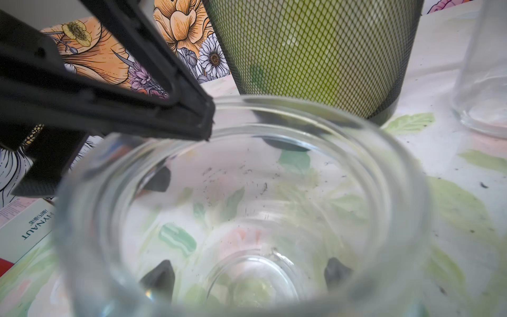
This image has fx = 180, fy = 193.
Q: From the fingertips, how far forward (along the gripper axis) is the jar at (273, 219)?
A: Around 1.9 inches to go.
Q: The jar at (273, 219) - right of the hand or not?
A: Yes.
